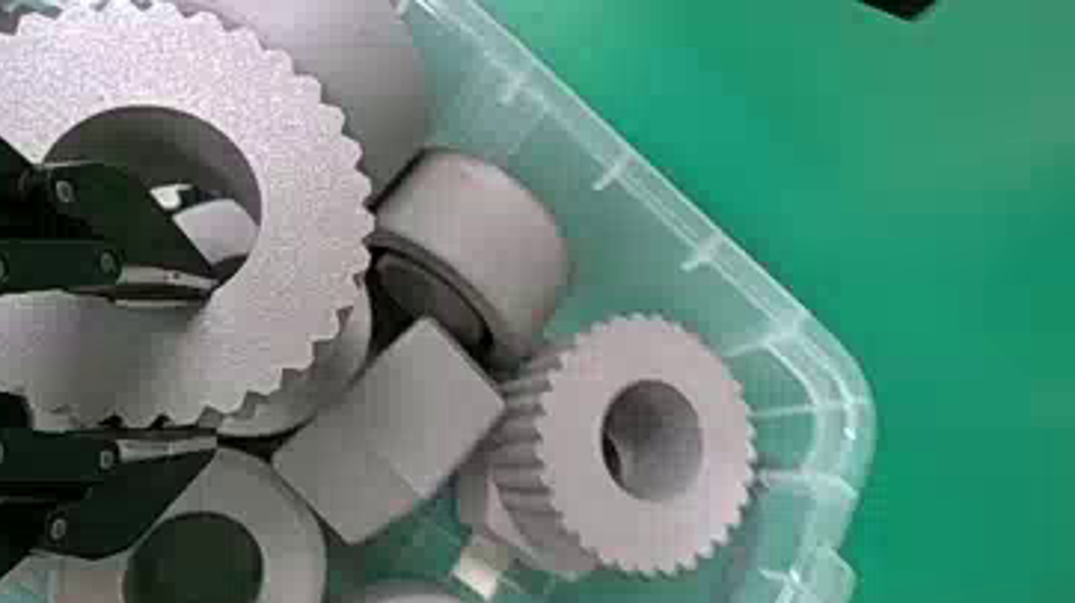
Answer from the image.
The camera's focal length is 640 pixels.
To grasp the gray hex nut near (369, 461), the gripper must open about 4.8 cm.
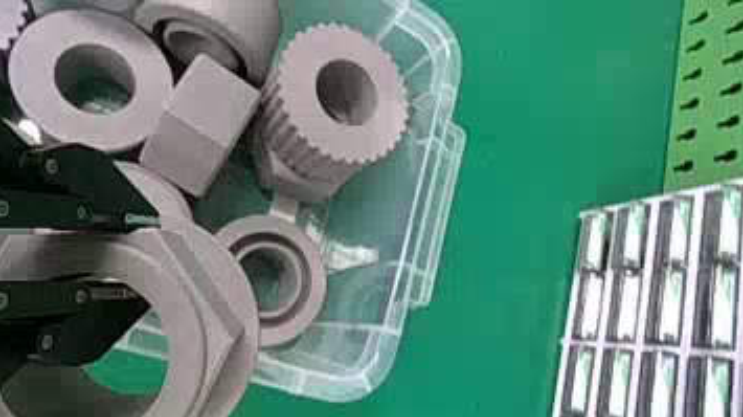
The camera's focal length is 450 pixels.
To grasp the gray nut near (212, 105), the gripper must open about 4.7 cm.
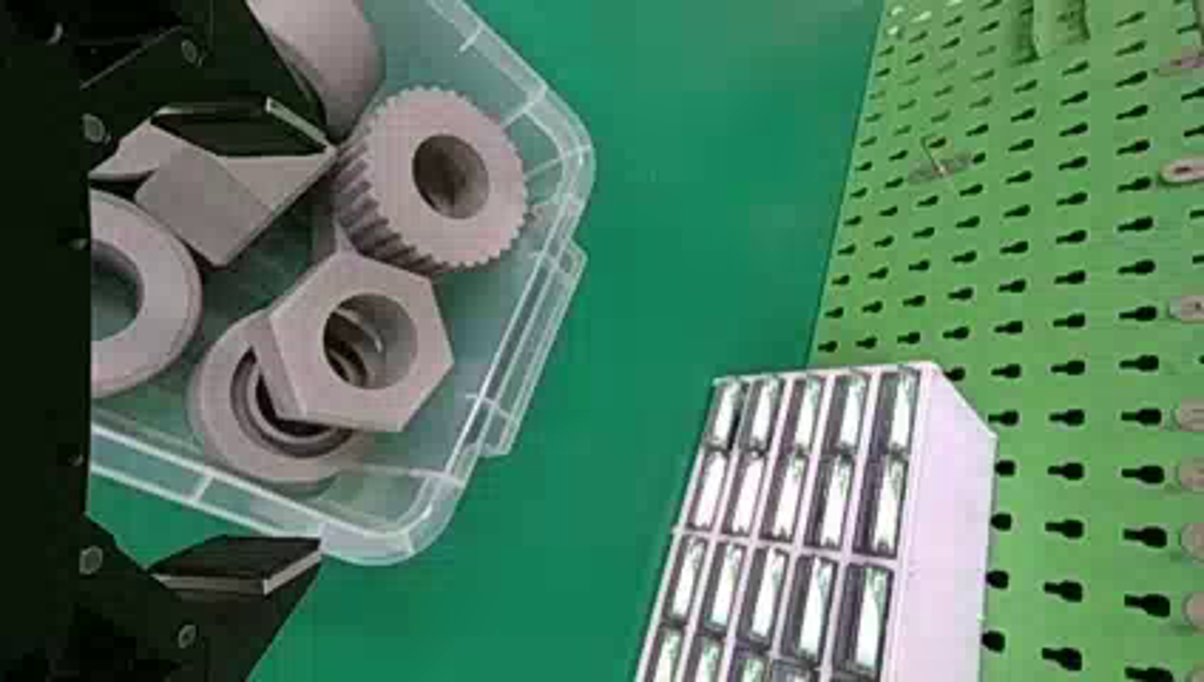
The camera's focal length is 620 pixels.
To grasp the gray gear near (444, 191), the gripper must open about 10.8 cm.
